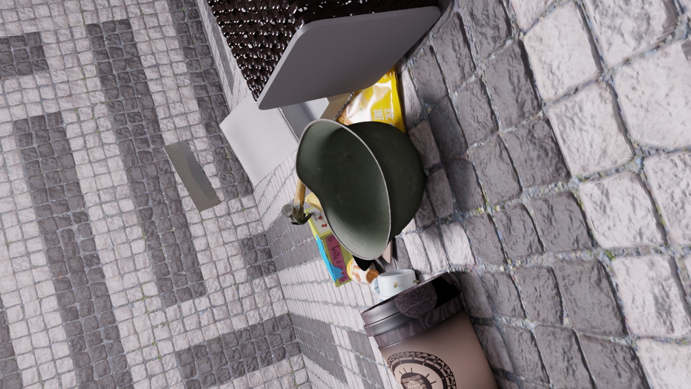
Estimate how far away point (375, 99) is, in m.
0.875
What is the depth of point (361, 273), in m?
1.164
